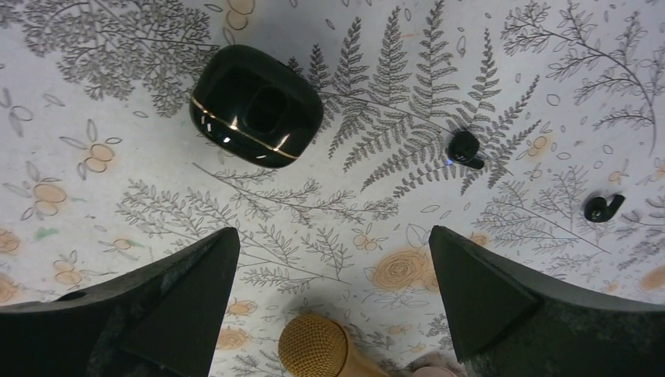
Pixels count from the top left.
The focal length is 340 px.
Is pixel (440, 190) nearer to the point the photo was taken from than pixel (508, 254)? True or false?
true
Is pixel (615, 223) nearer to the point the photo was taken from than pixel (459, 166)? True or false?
false
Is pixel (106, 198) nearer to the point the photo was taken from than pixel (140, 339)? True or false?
false
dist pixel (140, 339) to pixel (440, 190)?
7 inches
